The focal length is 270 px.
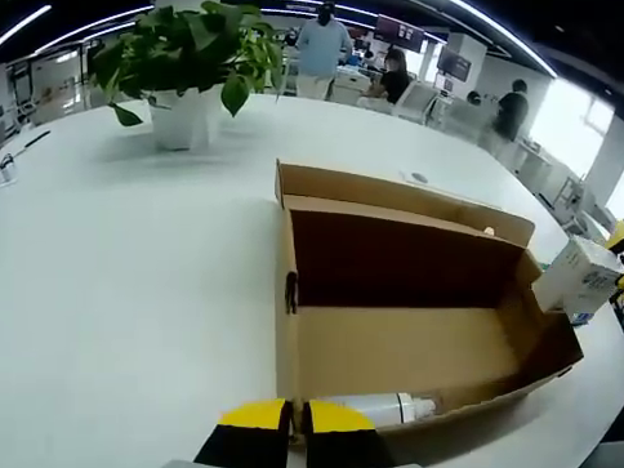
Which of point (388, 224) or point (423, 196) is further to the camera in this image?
point (423, 196)

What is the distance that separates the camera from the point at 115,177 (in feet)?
1.220

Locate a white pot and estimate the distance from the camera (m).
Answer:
(186, 121), 0.425 m

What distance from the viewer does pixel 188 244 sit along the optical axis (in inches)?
11.15

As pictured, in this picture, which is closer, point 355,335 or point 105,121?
point 355,335

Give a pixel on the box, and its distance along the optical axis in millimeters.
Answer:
[388, 346], 226 millimeters

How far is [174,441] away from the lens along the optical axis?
0.132 metres

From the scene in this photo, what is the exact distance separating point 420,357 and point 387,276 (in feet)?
0.281

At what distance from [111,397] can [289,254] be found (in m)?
0.184

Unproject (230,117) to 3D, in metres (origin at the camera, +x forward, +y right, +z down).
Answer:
(0.644, -0.206, -0.310)

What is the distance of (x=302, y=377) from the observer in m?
0.190

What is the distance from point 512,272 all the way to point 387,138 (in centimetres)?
55.1

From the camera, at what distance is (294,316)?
0.136 metres

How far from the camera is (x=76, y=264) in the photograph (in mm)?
227

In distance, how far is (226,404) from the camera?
0.165 metres

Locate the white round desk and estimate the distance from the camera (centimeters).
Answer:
[105,275], 22.7 centimeters

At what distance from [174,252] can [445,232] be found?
277 mm

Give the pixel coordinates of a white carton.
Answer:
(576, 276)

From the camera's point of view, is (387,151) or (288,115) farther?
(288,115)

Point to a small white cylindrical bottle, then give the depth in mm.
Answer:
(382, 408), 155 mm

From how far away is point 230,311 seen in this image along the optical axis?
229mm

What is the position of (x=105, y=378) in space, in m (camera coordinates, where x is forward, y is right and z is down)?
(0.151, -0.171, 0.111)
